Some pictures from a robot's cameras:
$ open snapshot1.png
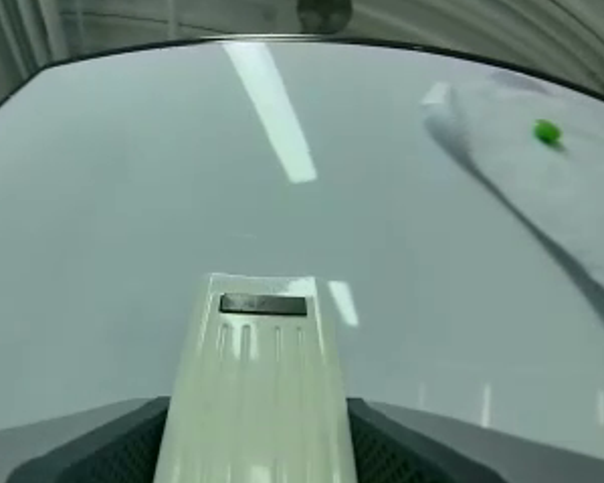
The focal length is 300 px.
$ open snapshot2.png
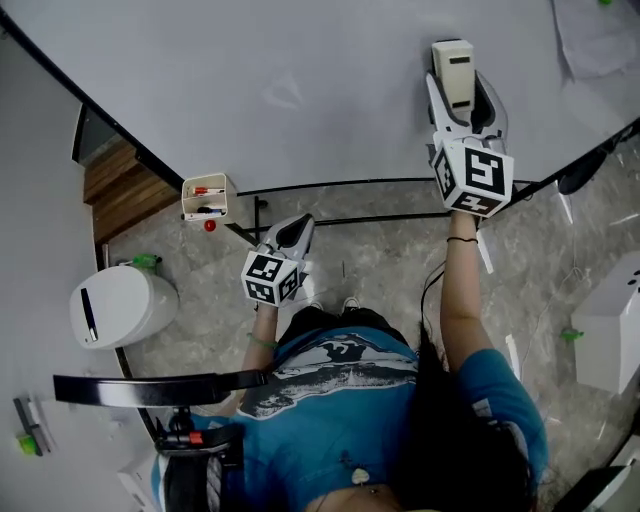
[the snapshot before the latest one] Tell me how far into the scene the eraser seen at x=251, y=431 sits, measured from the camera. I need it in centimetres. 8.7 centimetres
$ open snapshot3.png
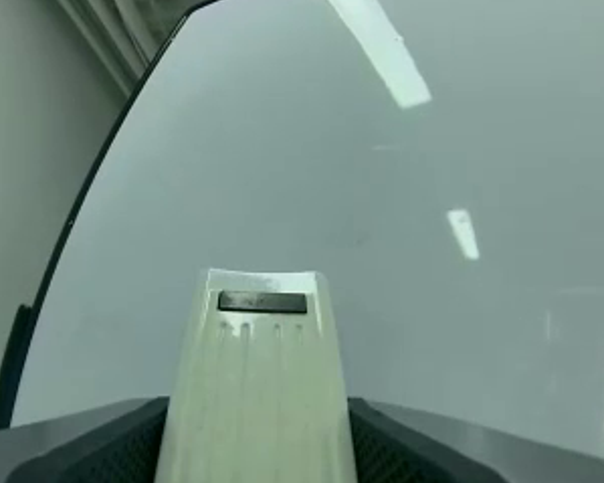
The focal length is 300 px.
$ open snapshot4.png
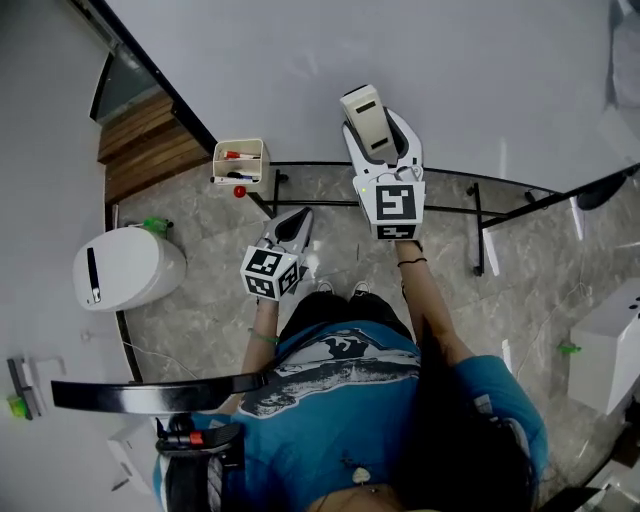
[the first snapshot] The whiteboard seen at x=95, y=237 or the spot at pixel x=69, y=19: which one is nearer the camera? The whiteboard seen at x=95, y=237
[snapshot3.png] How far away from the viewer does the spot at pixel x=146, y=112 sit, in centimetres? 35.7 centimetres
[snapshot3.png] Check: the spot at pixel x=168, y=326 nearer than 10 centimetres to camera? No
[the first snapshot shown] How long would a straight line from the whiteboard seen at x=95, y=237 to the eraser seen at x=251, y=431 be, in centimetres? 17.7 centimetres
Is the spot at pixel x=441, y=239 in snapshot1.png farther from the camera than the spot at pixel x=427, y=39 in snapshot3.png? No
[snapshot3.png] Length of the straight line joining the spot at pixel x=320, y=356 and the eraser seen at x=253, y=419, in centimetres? 3.2 centimetres
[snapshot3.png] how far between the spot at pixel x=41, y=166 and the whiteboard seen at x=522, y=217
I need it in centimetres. 201.8 centimetres
